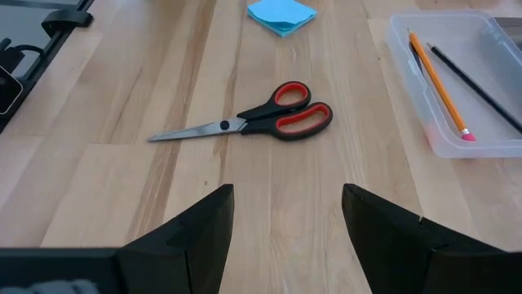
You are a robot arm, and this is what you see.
**Question:** which one closer to gripper, the scissors or the orange pencil seen at column 459, row 121?
**Answer:** scissors

**Question:** Distance of the dark pencil seen at column 497, row 109 from the lens? Use mm. Just the number.
**Answer:** 304

**Question:** So is the dark pencil seen at column 497, row 109 left of the fingers, or right of them?
**Answer:** right

